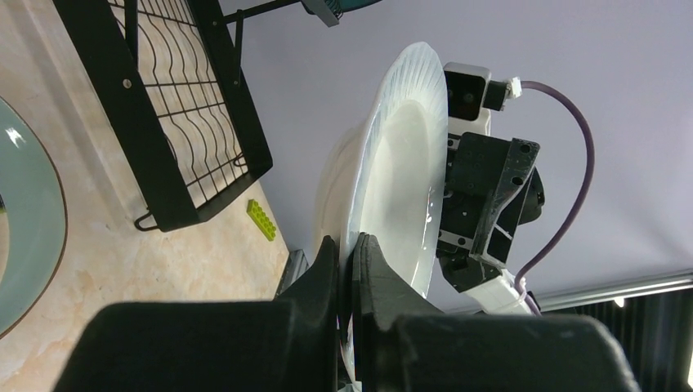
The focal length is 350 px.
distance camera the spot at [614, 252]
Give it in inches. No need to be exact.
34 inches from the camera.
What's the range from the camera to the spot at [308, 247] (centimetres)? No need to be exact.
Somewhere near 88 centimetres.
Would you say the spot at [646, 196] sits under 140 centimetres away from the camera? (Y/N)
Y.
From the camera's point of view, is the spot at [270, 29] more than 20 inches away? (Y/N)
Y.
